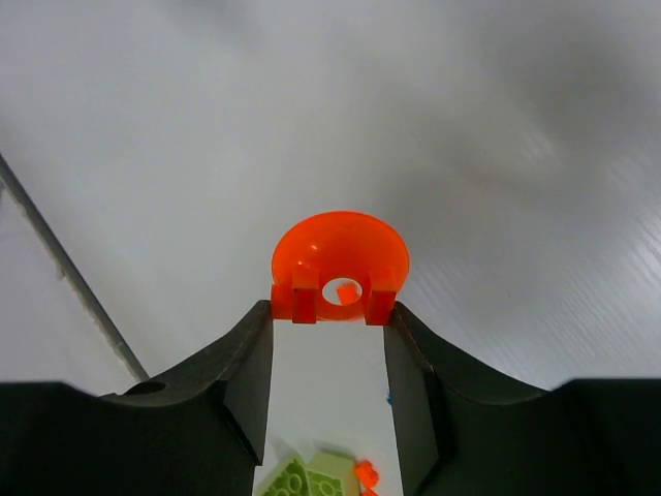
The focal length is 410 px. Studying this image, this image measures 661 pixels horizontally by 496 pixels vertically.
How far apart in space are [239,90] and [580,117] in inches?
7.92

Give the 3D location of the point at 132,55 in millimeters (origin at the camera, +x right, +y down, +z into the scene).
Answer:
(-158, -152, 309)

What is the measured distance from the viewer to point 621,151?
17.6 cm

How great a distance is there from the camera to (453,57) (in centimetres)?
20.0

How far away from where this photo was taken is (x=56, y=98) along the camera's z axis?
371 millimetres

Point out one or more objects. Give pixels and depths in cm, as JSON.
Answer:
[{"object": "orange lego", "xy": [338, 252], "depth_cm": 12.9}]

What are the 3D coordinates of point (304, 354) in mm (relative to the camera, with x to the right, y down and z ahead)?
(-25, 75, 298)

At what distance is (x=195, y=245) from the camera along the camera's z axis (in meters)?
0.327

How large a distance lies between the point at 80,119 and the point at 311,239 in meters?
0.343

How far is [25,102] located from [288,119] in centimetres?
32.1

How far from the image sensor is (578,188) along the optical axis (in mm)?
187

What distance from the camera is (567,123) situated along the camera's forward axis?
183 millimetres

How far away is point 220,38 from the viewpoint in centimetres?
26.5

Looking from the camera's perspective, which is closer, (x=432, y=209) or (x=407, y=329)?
(x=407, y=329)

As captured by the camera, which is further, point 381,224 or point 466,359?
point 381,224

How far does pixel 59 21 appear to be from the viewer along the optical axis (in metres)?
0.341

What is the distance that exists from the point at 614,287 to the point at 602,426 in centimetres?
18.8

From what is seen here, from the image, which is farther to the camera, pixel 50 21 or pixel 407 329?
pixel 50 21
